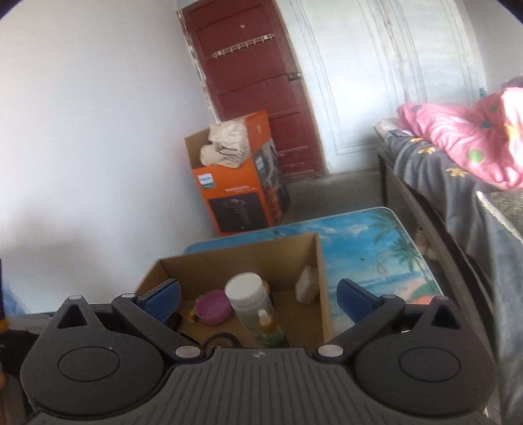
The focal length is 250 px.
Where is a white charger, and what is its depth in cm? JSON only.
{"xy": [307, 284], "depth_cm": 36.4}
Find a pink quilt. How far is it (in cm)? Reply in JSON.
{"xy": [458, 141], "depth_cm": 52.9}
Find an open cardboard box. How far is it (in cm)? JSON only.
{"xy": [229, 265], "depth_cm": 42.0}
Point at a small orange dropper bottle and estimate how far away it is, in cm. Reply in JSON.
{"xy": [266, 322], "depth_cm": 27.9}
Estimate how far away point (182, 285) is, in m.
0.463
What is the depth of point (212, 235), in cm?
172.4
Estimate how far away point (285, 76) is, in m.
1.678
